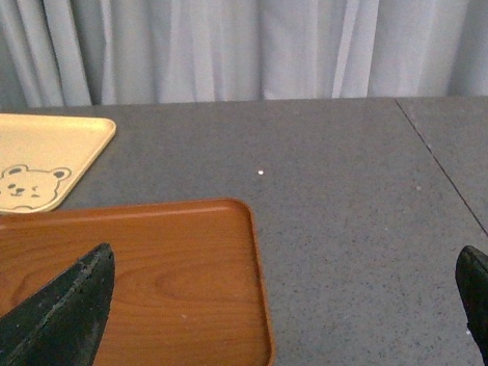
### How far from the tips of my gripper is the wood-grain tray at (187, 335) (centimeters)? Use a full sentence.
The distance from the fingertips to the wood-grain tray at (187, 335) is 27.7 cm.

